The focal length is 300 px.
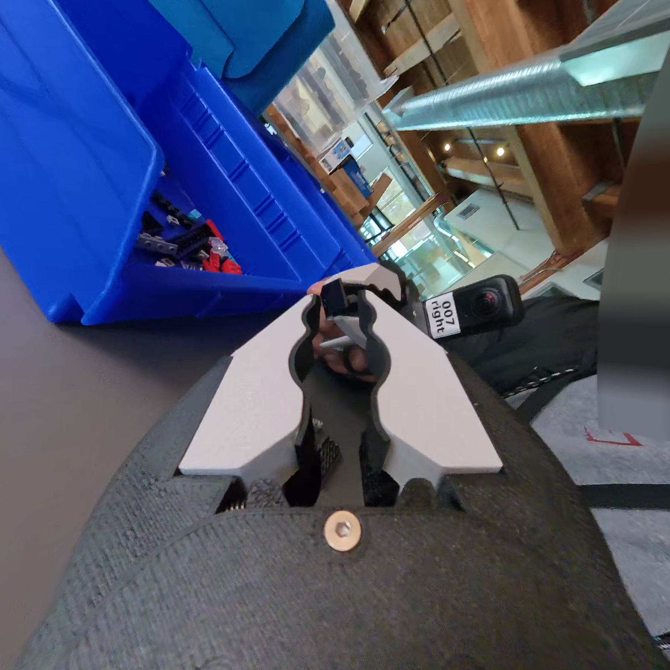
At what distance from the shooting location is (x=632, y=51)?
4.562ft

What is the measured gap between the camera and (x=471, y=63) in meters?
3.723

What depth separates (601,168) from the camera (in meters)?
3.392

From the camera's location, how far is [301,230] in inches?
11.88

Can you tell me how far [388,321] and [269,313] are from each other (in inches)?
9.14

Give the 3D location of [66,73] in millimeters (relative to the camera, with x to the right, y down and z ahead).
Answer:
(-94, -92, 105)

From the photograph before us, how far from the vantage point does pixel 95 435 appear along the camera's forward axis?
0.130 m

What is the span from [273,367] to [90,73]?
0.117 metres

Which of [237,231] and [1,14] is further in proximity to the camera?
[237,231]

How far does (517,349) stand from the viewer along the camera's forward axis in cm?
39.7

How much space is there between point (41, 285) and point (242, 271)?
0.192m

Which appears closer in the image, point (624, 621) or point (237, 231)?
point (624, 621)

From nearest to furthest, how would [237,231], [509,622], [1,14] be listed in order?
1. [509,622]
2. [1,14]
3. [237,231]

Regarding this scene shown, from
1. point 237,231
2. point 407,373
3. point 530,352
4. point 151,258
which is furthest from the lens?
point 530,352

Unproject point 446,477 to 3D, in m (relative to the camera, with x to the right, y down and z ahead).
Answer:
(0.023, 0.030, 0.063)

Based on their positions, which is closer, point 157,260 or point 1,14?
point 1,14

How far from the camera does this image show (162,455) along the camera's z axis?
68 millimetres

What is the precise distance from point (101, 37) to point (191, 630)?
0.420 meters

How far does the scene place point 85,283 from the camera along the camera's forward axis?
0.124 m

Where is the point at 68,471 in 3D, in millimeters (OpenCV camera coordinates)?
(-100, 51, 116)

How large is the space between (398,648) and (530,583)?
0.071 ft

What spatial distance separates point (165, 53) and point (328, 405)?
0.395 meters

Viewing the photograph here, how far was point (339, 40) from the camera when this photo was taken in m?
1.280
